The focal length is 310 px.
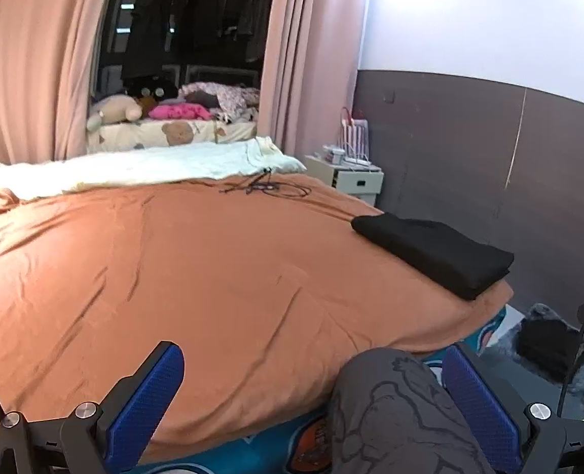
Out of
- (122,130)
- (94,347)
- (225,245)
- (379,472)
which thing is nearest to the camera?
(379,472)

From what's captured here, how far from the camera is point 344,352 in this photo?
42.1 cm

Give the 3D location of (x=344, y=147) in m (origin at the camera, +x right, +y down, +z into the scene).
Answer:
(0.355, -0.615, 2.032)

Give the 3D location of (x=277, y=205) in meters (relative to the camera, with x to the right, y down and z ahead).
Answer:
(-0.049, -0.103, 1.012)

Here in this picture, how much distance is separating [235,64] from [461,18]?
1720mm

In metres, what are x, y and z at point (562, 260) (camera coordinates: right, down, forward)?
(1.271, 0.092, 1.044)

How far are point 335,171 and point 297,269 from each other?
128.6 centimetres

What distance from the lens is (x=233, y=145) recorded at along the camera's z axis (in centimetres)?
159.1

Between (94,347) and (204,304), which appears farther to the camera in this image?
(204,304)

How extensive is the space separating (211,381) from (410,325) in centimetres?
33.9

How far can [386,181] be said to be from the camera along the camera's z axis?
2024 millimetres

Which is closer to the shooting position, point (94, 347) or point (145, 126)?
point (94, 347)

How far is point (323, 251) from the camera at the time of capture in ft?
2.352

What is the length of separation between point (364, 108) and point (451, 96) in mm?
724

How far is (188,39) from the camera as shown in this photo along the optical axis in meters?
1.886

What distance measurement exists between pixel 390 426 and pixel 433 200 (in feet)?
5.520

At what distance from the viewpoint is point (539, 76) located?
99.4cm

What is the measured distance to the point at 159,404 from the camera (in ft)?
0.287

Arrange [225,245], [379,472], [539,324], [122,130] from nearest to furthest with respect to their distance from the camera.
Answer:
1. [379,472]
2. [225,245]
3. [539,324]
4. [122,130]

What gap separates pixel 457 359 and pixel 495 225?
163.0cm

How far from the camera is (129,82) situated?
179.6 cm

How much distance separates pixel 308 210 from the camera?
0.984m

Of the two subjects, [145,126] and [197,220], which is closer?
[197,220]
